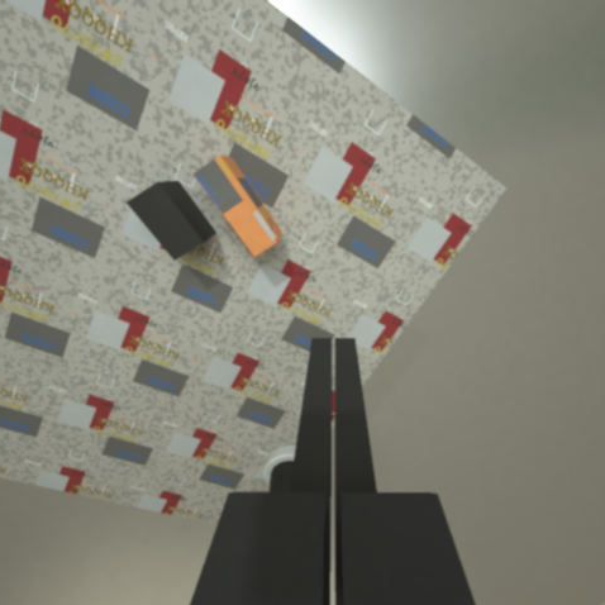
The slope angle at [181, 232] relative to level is 0 degrees.
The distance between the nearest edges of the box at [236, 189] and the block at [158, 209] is 3.4 centimetres.
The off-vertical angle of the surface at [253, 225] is 90 degrees.
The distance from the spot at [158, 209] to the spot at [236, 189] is 8.3 centimetres.
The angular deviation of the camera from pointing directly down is 23 degrees.
